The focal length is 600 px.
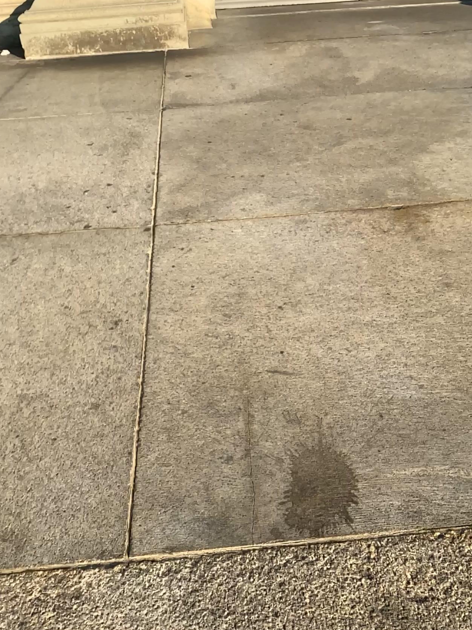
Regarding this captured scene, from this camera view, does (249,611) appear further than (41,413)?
No

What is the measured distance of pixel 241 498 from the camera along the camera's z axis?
1.29 m

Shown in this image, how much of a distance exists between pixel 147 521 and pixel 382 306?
959 mm

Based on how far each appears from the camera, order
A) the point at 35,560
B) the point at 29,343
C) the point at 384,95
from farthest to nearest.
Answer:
the point at 384,95, the point at 29,343, the point at 35,560

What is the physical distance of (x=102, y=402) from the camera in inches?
61.0

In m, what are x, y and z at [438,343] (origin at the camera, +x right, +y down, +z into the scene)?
(0.56, 0.08, 1.66)

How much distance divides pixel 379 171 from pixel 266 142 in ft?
2.04

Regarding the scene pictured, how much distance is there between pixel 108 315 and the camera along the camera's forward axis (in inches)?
73.0

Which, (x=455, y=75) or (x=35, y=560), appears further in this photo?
(x=455, y=75)

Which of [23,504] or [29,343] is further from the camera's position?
[29,343]

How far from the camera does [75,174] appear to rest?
8.97 ft

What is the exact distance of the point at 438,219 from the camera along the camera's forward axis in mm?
2239

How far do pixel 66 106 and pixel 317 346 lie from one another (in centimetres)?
263

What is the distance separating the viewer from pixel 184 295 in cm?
192

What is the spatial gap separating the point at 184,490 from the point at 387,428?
1.64 ft

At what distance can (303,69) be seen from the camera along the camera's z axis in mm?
4024

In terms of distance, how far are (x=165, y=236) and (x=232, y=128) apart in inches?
44.8

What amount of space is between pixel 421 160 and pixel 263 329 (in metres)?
1.40

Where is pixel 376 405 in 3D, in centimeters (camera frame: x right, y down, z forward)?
(35, 22, 149)

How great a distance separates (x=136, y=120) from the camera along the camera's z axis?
3293 mm

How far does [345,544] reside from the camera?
1.19m

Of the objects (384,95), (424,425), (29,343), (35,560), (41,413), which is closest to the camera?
(35,560)

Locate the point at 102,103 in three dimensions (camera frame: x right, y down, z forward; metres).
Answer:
(-0.80, -1.27, 3.58)
